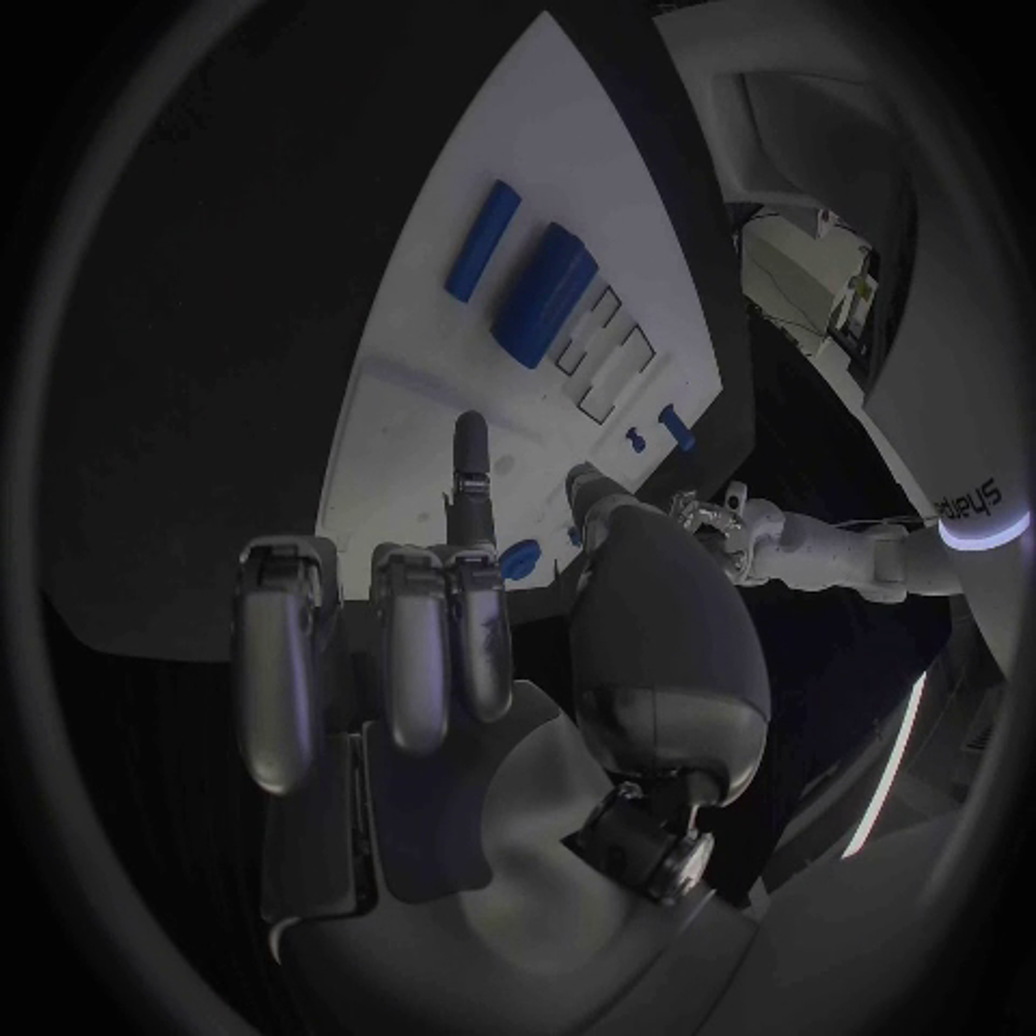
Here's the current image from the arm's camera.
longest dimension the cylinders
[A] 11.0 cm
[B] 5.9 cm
[B]

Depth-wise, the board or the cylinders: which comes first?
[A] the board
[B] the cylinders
[B]

